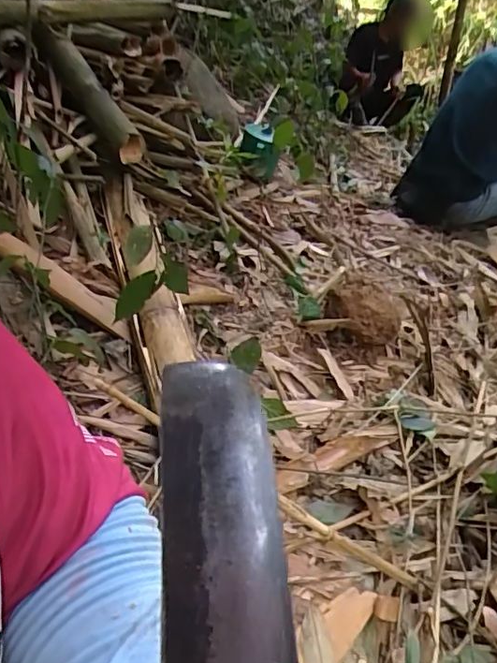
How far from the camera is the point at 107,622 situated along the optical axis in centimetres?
24.1

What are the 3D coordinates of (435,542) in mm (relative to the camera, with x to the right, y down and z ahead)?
(266, 299, 750)

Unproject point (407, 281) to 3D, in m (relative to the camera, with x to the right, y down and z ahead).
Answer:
(0.447, -0.141, 1.481)

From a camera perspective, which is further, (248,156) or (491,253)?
(491,253)

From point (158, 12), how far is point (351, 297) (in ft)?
3.659

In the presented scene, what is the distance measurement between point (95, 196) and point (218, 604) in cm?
121.1

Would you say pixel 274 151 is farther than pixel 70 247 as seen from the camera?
Yes

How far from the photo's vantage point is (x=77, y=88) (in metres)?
1.314

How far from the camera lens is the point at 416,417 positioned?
925 millimetres

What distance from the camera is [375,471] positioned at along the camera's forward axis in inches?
33.15

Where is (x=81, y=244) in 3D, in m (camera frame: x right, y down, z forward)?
(-0.337, -0.175, 1.065)

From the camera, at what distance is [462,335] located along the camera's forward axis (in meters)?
1.288

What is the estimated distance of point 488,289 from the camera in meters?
1.459

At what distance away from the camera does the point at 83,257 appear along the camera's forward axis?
103.8cm

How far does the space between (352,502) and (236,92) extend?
90.02 inches

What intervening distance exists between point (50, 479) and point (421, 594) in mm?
610

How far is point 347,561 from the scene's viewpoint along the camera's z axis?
0.712 meters

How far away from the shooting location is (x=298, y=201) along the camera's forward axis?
1.632 meters

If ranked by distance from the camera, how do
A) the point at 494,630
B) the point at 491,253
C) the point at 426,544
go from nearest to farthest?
the point at 494,630 < the point at 426,544 < the point at 491,253

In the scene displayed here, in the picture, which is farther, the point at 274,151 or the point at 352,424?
the point at 274,151

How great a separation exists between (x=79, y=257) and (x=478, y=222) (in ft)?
5.284

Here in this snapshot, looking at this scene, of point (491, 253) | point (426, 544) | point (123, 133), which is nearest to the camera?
point (426, 544)

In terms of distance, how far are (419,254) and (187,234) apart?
76.2cm
